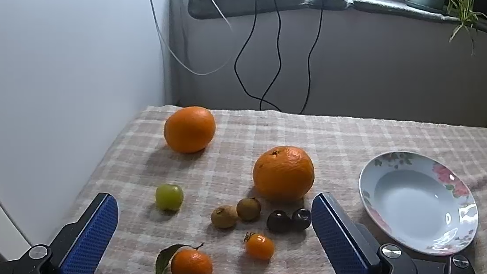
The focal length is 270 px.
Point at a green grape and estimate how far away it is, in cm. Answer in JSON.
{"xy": [169, 195], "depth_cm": 30.7}
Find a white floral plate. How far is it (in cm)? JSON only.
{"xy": [414, 199], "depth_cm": 27.7}
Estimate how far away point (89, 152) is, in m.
0.382
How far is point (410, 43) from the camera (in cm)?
60.4
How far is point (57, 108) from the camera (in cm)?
30.8
